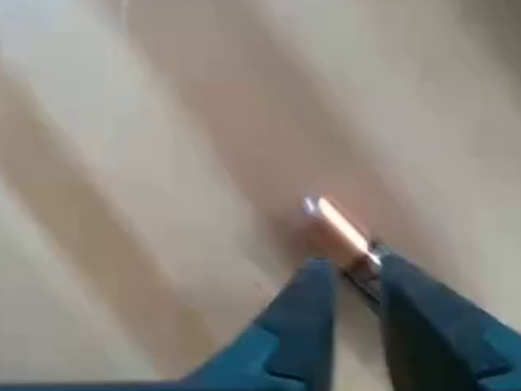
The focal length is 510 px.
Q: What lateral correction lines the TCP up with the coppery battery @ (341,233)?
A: Looks like 0.4cm left.
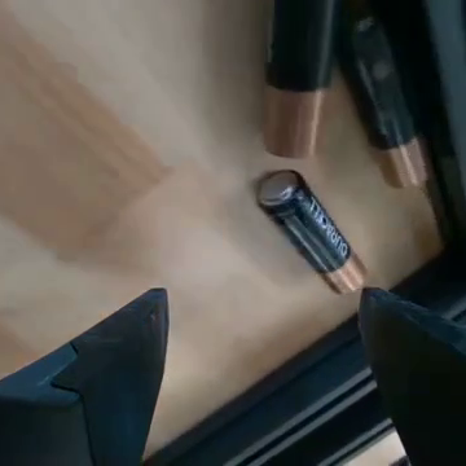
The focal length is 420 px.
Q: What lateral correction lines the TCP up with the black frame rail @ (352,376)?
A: Looks like 3.5cm right.
